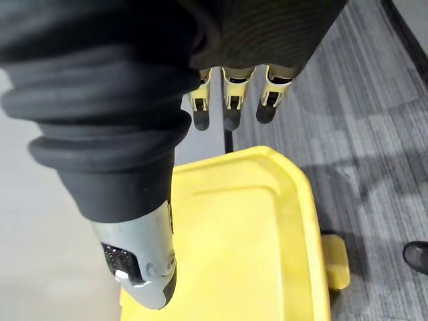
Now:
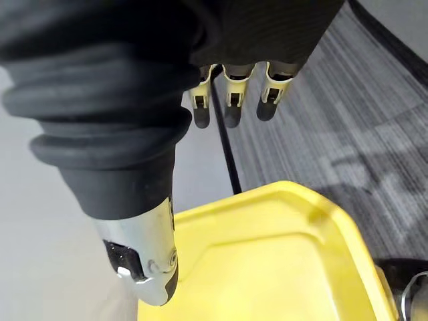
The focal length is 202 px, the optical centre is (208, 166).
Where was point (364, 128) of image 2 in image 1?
[358, 115]
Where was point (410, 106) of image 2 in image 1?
[406, 100]
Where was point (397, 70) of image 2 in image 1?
[404, 62]
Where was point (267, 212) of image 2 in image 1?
[242, 169]
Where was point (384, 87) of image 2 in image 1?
[388, 77]
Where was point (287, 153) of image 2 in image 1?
[283, 130]
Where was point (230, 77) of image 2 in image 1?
on the gripper
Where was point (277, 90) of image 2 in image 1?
on the gripper
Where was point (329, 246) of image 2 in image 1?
[284, 199]
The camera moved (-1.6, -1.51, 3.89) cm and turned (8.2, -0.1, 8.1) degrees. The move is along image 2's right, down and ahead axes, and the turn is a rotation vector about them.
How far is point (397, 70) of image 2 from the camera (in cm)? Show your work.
Match in image 1: (404, 62)
Lens distortion: small
With the camera's turn undone = (404, 62) rotated by (-8.2, 0.1, -8.1) degrees = (378, 72)
Parallax in x = 378 - 397 = -19 px
Pixels from centre = 378 - 208 = 170 px
Depth = (focal length · move right - pixels from centre · move ahead) / parallax = (202 · (-1.6) - 170 · 3.89) / (-19) = (-323.2 - 661.3) / (-19) = -984.5 / (-19) = 51.8 cm
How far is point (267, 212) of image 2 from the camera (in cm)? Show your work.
Match in image 1: (242, 169)
Lens distortion: small
With the camera's turn undone = (242, 169) rotated by (-8.2, 0.1, -8.1) degrees = (245, 193)
Parallax in x = 245 - 267 = -22 px
Pixels from centre = 245 - 208 = 37 px
Depth = (focal length · move right - pixels from centre · move ahead) / parallax = (202 · (-1.6) - 37 · 3.89) / (-22) = (-323.2 - 143.93) / (-22) = -467.13 / (-22) = 21.2 cm
